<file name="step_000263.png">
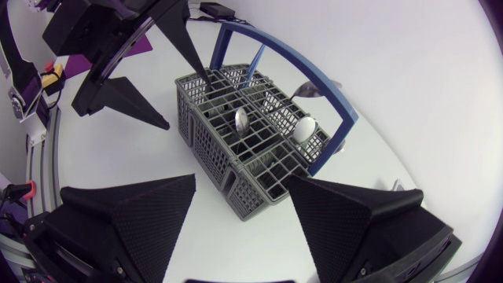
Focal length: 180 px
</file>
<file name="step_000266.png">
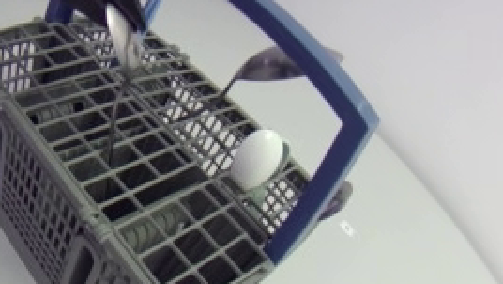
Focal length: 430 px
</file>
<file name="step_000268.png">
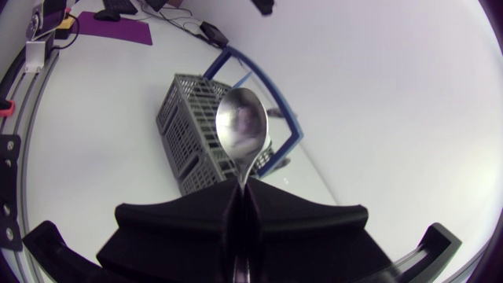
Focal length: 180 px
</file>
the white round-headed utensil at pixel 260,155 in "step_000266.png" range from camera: 9.2 inches
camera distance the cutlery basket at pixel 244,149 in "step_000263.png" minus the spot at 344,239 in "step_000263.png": 6.0 inches
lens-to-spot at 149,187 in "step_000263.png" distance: 2.5 inches
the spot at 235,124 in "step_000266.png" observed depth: 11.1 inches
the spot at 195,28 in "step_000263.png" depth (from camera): 26.9 inches
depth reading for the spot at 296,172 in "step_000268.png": 23.4 inches
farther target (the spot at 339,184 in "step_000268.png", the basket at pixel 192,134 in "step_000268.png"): the spot at 339,184 in "step_000268.png"
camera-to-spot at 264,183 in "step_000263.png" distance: 7.3 inches
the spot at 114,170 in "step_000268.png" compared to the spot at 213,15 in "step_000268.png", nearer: the spot at 114,170 in "step_000268.png"
